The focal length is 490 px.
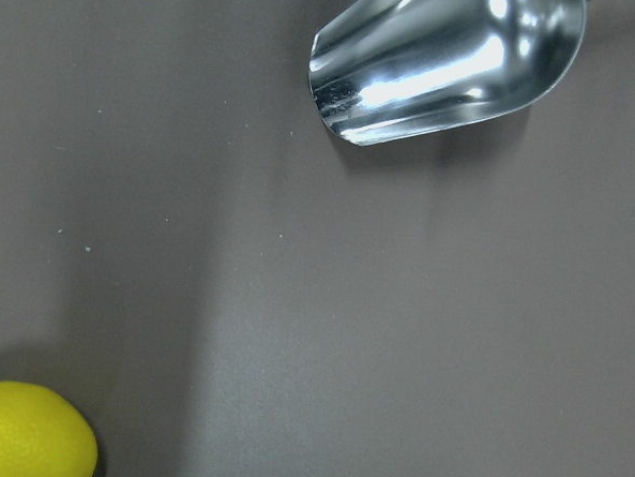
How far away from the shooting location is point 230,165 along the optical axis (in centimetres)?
30.5

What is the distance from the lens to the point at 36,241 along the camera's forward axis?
0.993ft

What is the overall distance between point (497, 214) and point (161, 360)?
0.233 metres

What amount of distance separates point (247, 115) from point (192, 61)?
0.045 metres

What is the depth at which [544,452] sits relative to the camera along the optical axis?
333mm

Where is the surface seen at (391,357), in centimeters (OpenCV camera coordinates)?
(4.8, 7.7, 32.1)

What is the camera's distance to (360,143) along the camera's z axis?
0.299 metres

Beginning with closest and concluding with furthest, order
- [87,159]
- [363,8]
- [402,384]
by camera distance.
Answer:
[363,8] < [87,159] < [402,384]

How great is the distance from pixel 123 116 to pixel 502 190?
0.784 ft

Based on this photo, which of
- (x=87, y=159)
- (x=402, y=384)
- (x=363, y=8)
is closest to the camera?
(x=363, y=8)

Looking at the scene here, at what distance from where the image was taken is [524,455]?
0.332 m

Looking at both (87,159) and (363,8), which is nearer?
(363,8)

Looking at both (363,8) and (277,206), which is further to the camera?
(277,206)

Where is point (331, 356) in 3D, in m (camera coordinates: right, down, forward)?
(0.009, 0.076, 0.319)

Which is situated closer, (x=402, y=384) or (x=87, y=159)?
(x=87, y=159)

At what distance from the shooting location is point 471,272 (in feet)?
1.047

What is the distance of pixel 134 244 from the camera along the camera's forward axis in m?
0.306

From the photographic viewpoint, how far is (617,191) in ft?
1.049

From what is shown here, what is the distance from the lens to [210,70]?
0.299 metres

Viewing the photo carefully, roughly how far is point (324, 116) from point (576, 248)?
18.3cm

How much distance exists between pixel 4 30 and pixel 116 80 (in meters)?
0.070

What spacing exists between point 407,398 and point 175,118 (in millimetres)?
231

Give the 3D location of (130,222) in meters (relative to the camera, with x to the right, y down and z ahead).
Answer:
(-0.116, -0.010, 0.305)
